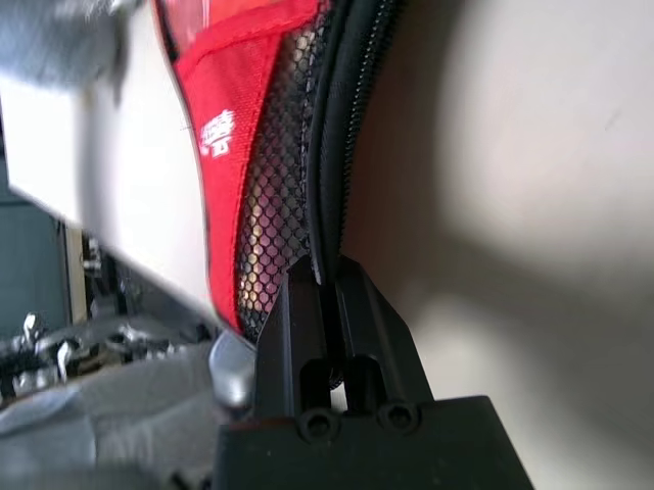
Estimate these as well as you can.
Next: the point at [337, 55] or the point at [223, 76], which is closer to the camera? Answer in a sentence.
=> The point at [337, 55] is closest.
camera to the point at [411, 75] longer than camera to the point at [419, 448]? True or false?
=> True.
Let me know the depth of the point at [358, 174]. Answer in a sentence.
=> It's roughly 0.184 m from the lens.
